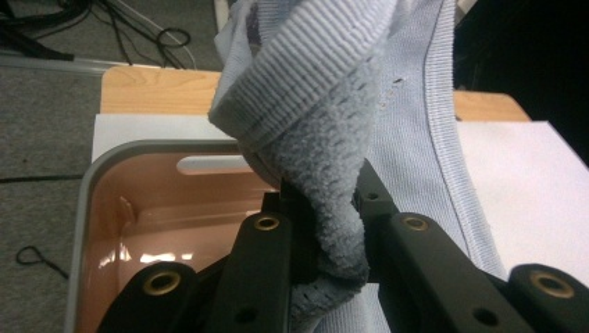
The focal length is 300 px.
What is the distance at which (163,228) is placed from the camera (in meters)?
0.26

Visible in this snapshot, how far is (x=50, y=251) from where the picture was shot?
780 millimetres

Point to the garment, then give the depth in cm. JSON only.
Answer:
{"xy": [327, 208], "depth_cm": 7.7}

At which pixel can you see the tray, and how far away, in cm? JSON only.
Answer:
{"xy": [138, 222], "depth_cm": 25.1}

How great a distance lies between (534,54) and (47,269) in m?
1.65

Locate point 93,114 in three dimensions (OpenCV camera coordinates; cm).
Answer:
(-67.3, -17.7, 100.4)

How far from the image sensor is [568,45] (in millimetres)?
967

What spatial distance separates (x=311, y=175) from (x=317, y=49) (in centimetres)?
2.9

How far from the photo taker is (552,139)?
588 millimetres

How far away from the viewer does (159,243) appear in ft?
0.84

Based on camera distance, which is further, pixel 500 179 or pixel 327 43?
pixel 500 179

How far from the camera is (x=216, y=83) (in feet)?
1.32

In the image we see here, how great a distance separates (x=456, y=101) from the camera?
1.920ft

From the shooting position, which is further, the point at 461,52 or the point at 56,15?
the point at 461,52

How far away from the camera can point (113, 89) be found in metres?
0.35

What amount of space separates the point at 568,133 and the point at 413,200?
114.2 centimetres

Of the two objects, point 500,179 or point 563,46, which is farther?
point 563,46

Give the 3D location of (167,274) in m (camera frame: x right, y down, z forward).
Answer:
(-0.026, 0.022, 0.061)
